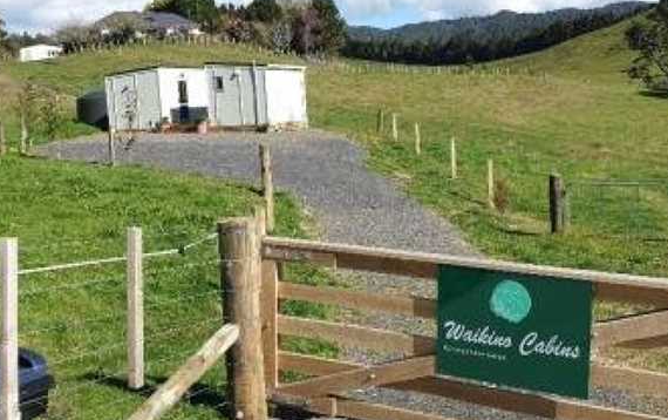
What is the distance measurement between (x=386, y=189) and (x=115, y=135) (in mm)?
19088

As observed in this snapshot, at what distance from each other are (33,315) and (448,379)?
5.98 metres

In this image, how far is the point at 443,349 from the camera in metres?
7.15

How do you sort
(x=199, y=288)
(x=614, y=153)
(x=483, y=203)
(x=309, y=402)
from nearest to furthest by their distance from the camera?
(x=309, y=402)
(x=199, y=288)
(x=483, y=203)
(x=614, y=153)

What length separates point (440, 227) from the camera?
19284 millimetres

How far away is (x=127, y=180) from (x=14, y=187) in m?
2.73

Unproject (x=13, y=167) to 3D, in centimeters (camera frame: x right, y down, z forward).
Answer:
(-843, -113, 2397)

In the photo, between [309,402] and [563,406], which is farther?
[309,402]

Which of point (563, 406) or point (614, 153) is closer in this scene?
point (563, 406)

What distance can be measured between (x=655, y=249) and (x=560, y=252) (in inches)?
116

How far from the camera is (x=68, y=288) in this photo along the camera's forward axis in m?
12.2

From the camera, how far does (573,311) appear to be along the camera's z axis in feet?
21.4

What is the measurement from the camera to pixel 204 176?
987 inches

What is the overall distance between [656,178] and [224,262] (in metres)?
30.2

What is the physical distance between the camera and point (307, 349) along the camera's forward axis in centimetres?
1036

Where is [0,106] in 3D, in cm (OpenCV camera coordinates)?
(-1671, -522, 4561)

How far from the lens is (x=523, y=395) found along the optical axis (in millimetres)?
6961

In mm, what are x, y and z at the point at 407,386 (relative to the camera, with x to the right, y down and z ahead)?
(604, 1448, 7431)

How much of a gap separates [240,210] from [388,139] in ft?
68.0

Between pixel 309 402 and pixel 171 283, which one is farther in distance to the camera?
pixel 171 283

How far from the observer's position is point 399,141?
125 feet

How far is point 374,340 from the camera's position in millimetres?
7553

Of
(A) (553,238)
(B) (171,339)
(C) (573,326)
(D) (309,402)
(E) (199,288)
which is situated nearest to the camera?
(C) (573,326)
